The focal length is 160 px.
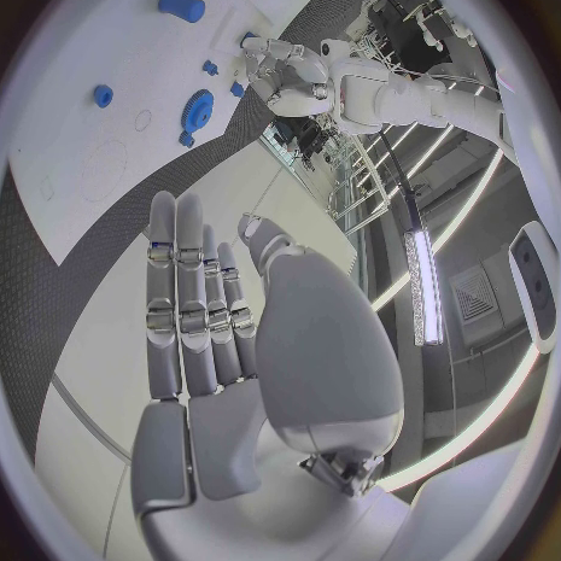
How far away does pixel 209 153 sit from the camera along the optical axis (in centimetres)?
36.8

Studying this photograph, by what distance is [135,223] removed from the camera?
0.248 meters

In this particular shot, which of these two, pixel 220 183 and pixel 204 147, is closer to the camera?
pixel 204 147

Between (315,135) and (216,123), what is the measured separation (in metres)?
1.776

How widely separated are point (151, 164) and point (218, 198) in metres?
1.035

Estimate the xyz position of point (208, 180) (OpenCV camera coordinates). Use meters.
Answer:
(-0.540, -0.608, 1.073)

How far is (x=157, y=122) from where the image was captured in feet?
0.441

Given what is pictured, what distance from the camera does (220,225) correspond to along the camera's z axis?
113.9cm

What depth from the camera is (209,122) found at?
0.250 meters

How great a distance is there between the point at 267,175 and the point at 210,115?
45.30 inches

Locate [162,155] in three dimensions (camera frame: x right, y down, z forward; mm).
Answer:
(-190, -165, 193)

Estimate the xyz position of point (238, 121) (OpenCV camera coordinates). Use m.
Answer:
(-0.112, -0.353, 0.361)

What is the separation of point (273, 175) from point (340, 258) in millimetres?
815

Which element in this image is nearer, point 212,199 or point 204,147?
point 204,147

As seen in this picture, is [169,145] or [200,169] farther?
[200,169]

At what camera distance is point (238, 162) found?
3.787 ft

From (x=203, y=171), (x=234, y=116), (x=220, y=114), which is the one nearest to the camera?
(x=220, y=114)

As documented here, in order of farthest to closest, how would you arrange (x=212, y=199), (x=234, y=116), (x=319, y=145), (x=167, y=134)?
(x=319, y=145), (x=212, y=199), (x=234, y=116), (x=167, y=134)

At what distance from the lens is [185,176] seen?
33.4 cm

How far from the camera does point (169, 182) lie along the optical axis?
0.929 feet

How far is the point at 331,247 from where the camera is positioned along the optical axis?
135.6 centimetres

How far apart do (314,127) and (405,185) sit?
56.55 inches

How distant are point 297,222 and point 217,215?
2.045 feet
